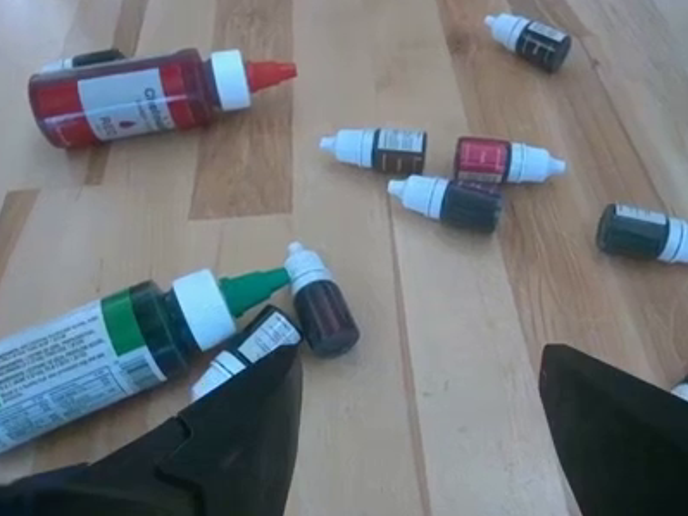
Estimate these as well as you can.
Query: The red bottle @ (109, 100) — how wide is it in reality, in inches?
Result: The breadth of the red bottle @ (109, 100) is about 1.2 in.
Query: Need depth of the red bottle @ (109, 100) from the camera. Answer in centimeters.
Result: Along the camera's viewing axis, the red bottle @ (109, 100) is 25.4 cm out.
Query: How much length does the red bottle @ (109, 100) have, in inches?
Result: End to end, the red bottle @ (109, 100) spans about 4.8 in.
